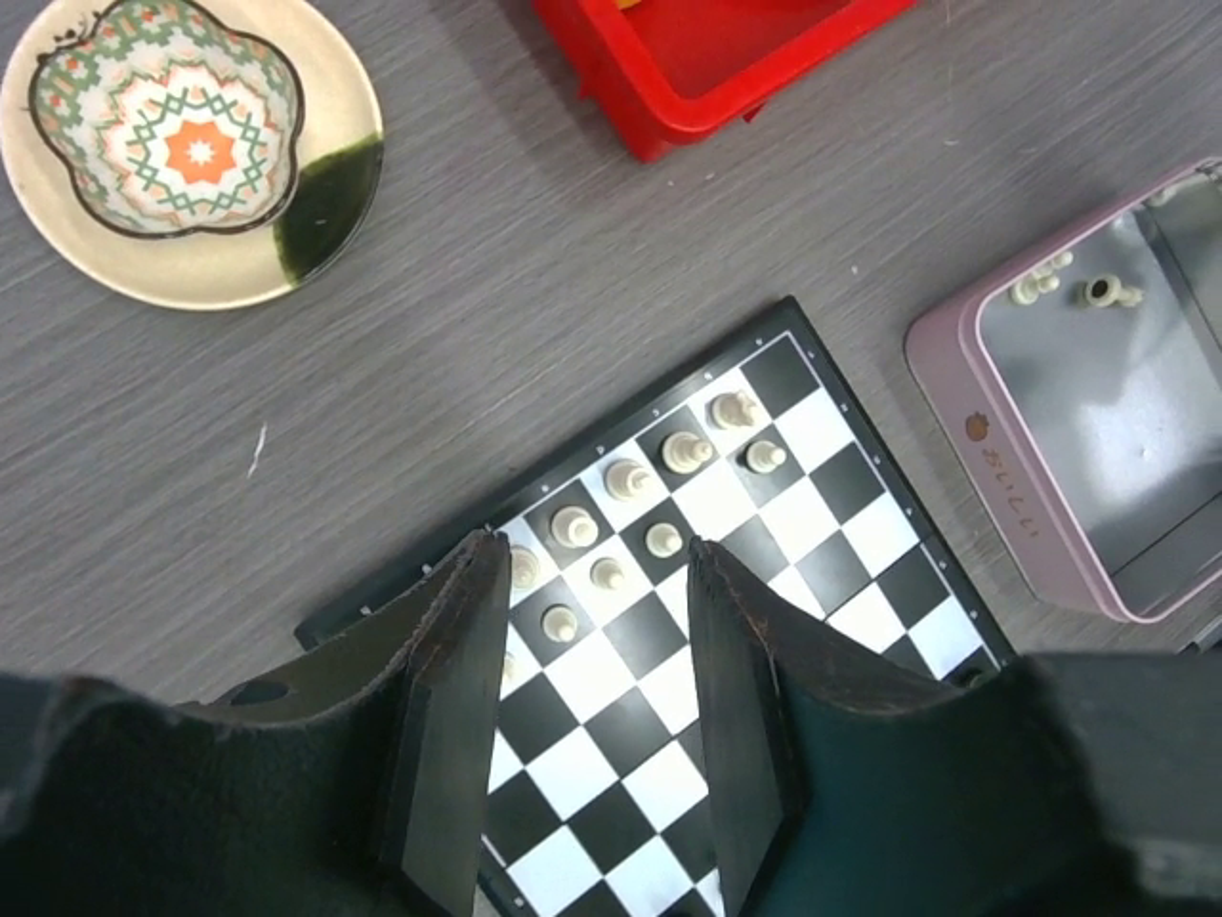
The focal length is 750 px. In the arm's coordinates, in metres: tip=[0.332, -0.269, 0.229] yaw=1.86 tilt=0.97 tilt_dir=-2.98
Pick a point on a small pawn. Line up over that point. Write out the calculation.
Small pawn: at (684, 449)
Spot straight below the gripper: (519, 536)
Error right in the picture: about 0.074 m
Error up in the picture: about 0.039 m
Picture right, in the arm's axes = (cos(yaw), sin(yaw)) = (cos(1.86), sin(1.86)) = (-0.285, 0.958)
Picture up, in the arm's axes = (-sin(yaw), cos(yaw)) = (-0.958, -0.285)
Move = error right * picture right + error up * picture up = 0.074 * (-0.285, 0.958) + 0.039 * (-0.958, -0.285) = (-0.058, 0.060) m
Target = tip + move = (0.332, -0.269) + (-0.058, 0.060) = (0.274, -0.209) m
Length of the move = sqrt((-0.058)^2 + 0.060^2) = 0.083 m
Lined up before the move (within 0.02 m)? 0.083 >= 0.02, so no
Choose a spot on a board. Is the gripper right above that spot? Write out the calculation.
Board: at (596, 822)
Spot straight below the gripper: (519, 536)
Error right in the picture: about 0.036 m
Error up in the picture: about -0.131 m
Picture right, in the arm's axes = (cos(yaw), sin(yaw)) = (cos(1.86), sin(1.86)) = (-0.285, 0.958)
Picture up, in the arm's axes = (-sin(yaw), cos(yaw)) = (-0.958, -0.285)
Move = error right * picture right + error up * picture up = 0.036 * (-0.285, 0.958) + (-0.131) * (-0.958, -0.285) = (0.115, 0.072) m
Target = tip + move = (0.332, -0.269) + (0.115, 0.072) = (0.447, -0.197) m
Length of the move = sqrt(0.115^2 + 0.072^2) = 0.136 m
Lined up (within 0.02 m)? 0.136 >= 0.02, so no
